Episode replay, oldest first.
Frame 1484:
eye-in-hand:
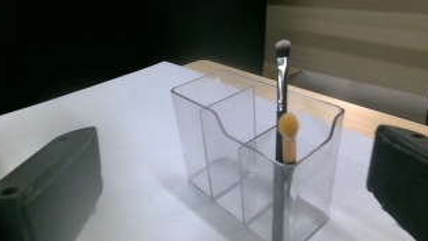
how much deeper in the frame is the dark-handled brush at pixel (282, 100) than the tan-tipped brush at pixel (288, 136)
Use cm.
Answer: 8.1 centimeters
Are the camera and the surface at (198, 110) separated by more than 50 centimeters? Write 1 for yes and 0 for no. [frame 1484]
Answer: 0
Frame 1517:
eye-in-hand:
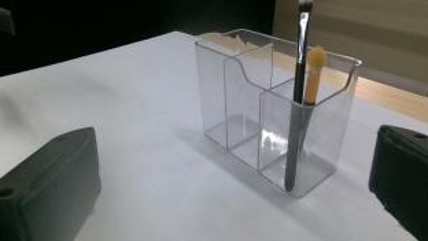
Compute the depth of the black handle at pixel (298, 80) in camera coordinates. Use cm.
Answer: 22.5 centimeters
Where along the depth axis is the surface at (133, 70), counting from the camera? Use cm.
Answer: 47.7 centimeters
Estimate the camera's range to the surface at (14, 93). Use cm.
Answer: 42.8 centimeters
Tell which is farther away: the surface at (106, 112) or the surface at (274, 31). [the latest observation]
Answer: the surface at (274, 31)
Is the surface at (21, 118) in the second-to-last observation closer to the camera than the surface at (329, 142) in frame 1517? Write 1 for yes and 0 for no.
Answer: 0
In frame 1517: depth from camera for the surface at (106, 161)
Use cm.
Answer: 28.7 centimeters
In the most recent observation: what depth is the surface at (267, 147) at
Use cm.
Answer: 23.6 centimeters
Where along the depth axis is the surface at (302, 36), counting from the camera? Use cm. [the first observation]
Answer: 157.5 centimeters
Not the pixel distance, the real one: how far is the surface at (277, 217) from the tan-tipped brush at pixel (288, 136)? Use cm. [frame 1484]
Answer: 8.8 centimeters
